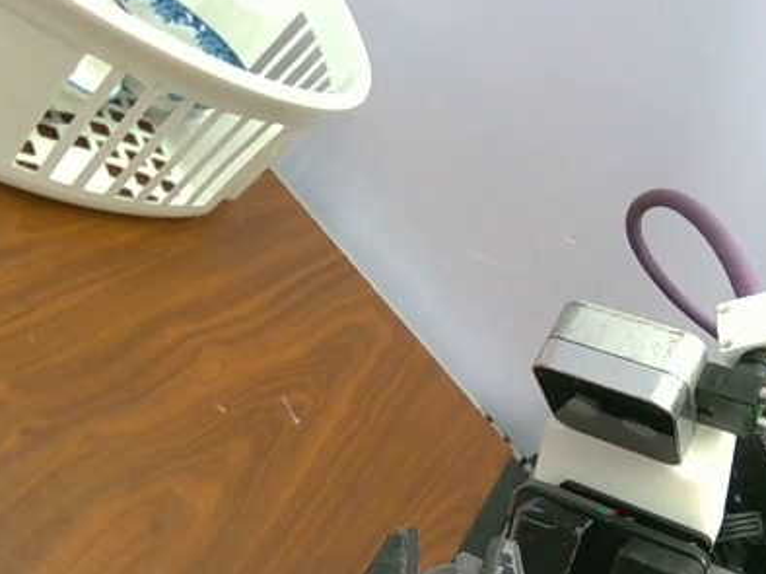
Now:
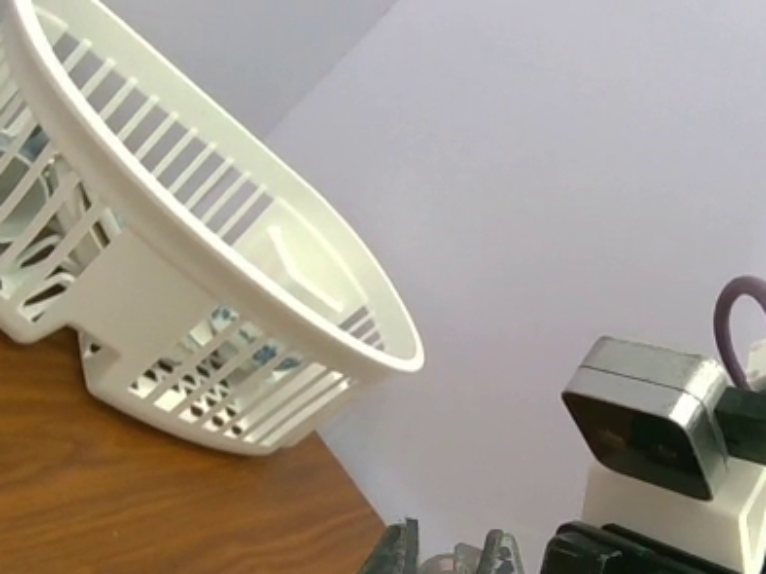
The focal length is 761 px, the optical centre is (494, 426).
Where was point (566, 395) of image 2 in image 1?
moved
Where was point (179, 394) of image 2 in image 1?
[91, 152]
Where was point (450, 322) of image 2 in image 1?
[409, 24]
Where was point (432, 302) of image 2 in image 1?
out of view
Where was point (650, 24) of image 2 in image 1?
out of view
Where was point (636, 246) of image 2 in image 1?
out of view
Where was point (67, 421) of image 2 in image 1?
out of view
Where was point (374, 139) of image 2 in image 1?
out of view
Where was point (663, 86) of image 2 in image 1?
out of view
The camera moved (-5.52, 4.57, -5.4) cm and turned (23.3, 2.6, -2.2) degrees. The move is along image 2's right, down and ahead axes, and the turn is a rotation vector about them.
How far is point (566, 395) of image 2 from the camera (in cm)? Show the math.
In image 1: it moved, so can't triangulate
Depth by eye ~ 21.9 cm
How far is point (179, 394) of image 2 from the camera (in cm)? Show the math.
In image 1: (91, 152)
Lens distortion: small
Corrected for the turn = (91, 152) rotated by (-23.3, -2.6, 2.2) degrees = (77, 455)
Shift in x = 77 - 179 = -102 px
Pixels from centre = 77 - 494 = -417 px
Depth = (focal length * move right - pixels from centre * move ahead) / shift = (761 * (-5.52) - (-417) * (-5.4)) / (-102) = (-4200.72 - 2251.8) / (-102) = -6452.52 / (-102) = 63.3 cm
